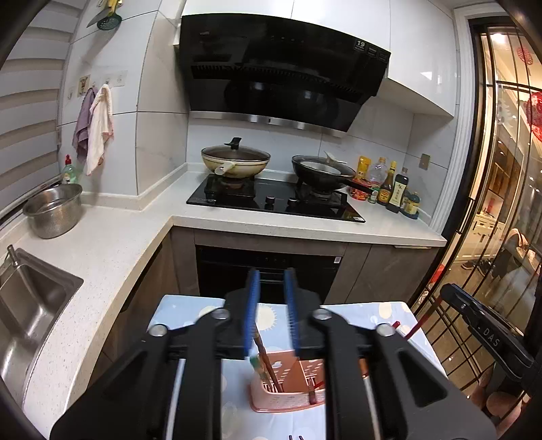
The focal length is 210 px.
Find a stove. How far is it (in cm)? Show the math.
Position in the image: (253, 194)
Edges: (197, 187), (348, 203)
Apparent size = √((348 - 197)² + (203 - 187)²) = 152 px
Actual size ≈ 71.8 cm
Depth = focal length · actual size / apparent size = 210 · 71.8 / 152 = 99.2 cm
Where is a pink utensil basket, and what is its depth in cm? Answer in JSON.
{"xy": [294, 373], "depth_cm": 24.6}
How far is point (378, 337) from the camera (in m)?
0.06
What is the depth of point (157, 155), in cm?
75.1
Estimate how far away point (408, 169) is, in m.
1.18
